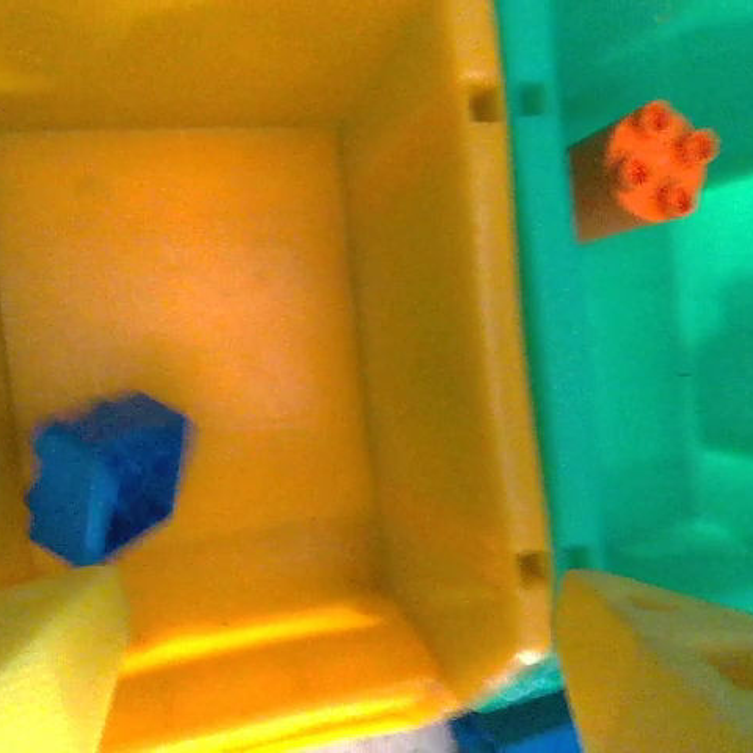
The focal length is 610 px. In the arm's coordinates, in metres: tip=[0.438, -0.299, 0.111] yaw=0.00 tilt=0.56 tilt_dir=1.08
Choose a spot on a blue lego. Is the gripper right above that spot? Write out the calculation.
Blue lego: pixel (109, 463)
Spot straight below the gripper: (255, 495)
Offset right in the image: about -0.038 m
Offset up in the image: about 0.014 m
Image right, in the arm's axes = (cos(yaw), sin(yaw)) = (cos(0.00), sin(0.00)) = (1.000, 0.000)
Image up, in the arm's axes = (-sin(yaw), cos(yaw)) = (0.000, 1.000)
Move = offset right * image right + offset up * image up = -0.038 * (1.000, 0.000) + 0.014 * (0.000, 1.000) = (-0.038, 0.014) m
Goal = tip + move = (0.438, -0.299) + (-0.038, 0.014) = (0.400, -0.285) m
Distance to move = sqrt((-0.038)^2 + 0.014^2) = 0.040 m
Lined up (within 0.02 m)? 0.040 >= 0.02, so no
